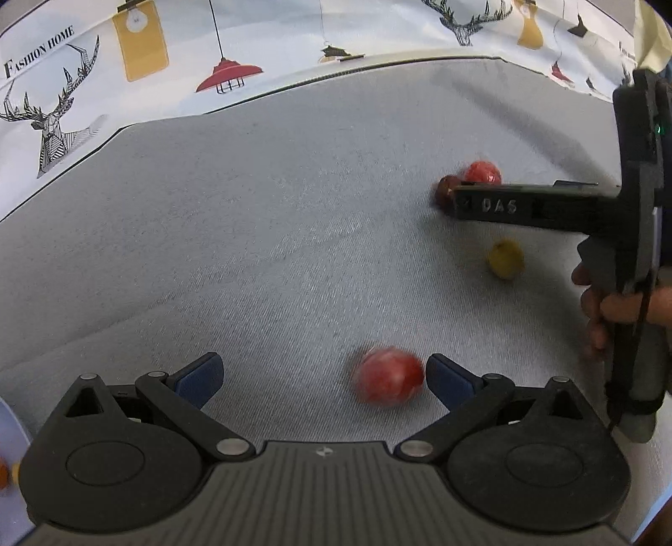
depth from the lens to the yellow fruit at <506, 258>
The camera is 172 mm from the yellow fruit at <506, 258>.

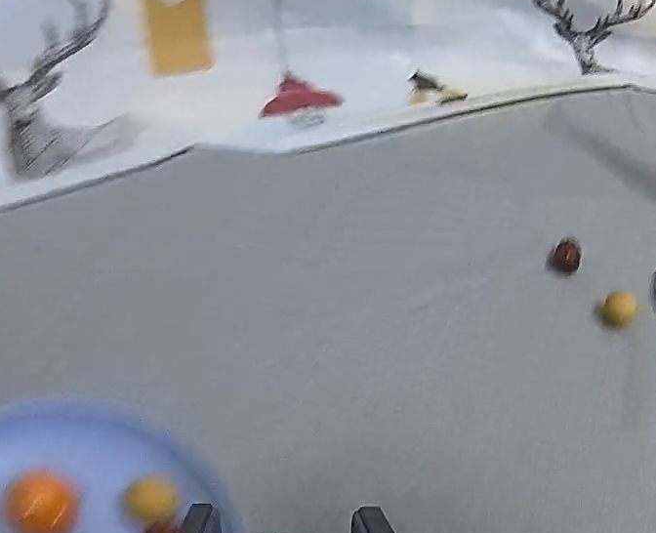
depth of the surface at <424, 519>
The camera is 366 mm from the surface at <424, 519>.

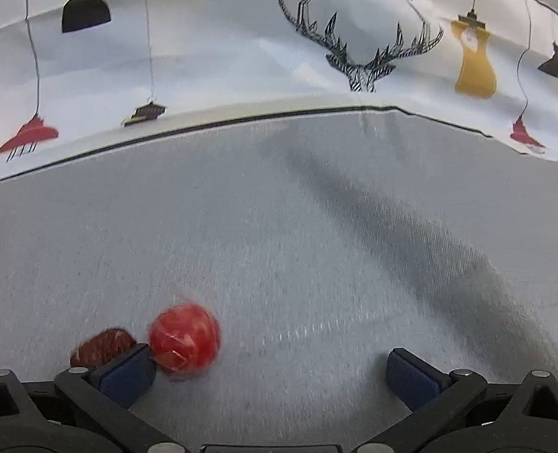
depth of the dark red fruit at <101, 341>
The camera is 120 mm from the dark red fruit at <101, 341>.

